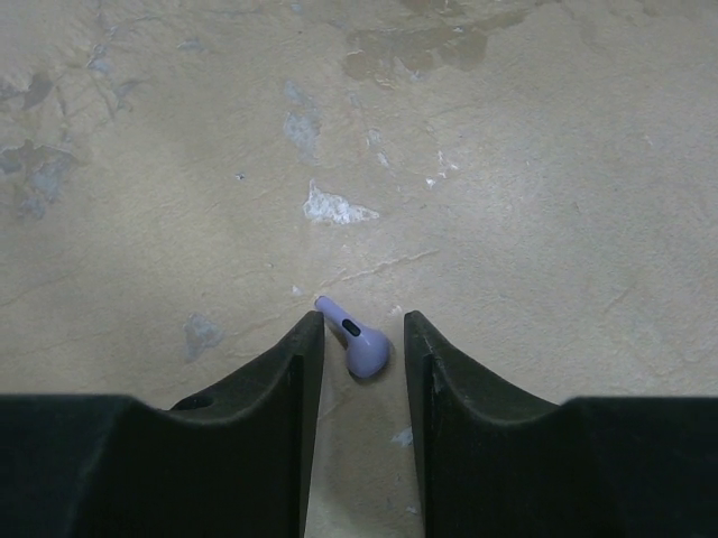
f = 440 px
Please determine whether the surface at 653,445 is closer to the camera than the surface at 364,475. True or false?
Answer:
true
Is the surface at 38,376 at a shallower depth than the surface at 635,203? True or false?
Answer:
false
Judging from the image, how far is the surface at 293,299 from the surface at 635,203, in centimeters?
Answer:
~12.5 cm
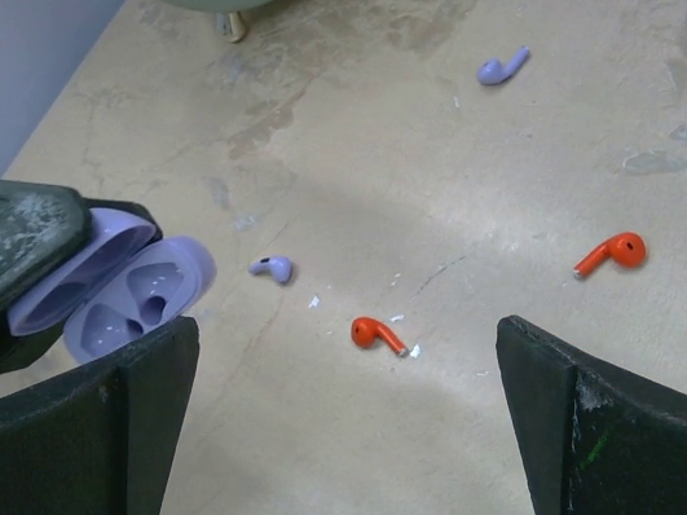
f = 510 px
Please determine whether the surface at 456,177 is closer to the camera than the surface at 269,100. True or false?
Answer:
true
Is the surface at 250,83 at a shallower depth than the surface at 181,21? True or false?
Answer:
true
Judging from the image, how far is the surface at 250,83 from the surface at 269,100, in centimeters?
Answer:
~3.1 cm
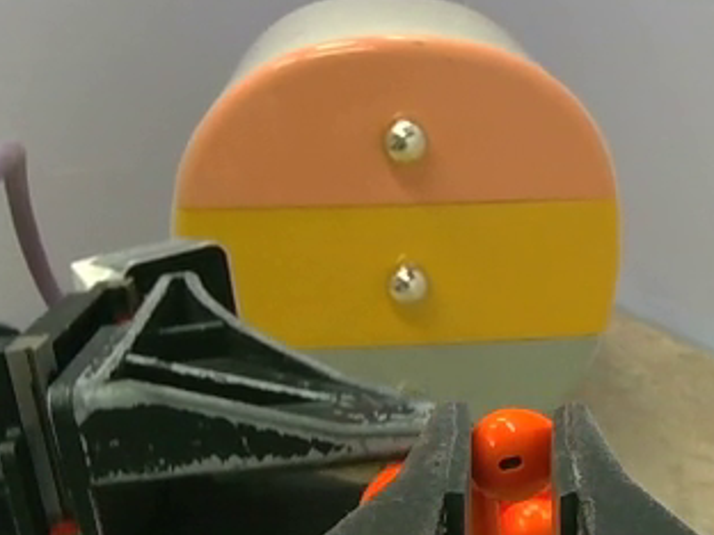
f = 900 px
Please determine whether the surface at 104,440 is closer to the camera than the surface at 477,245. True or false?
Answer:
true
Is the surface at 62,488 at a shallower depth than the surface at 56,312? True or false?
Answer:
true
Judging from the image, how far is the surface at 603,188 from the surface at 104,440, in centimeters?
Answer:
~32.3 cm
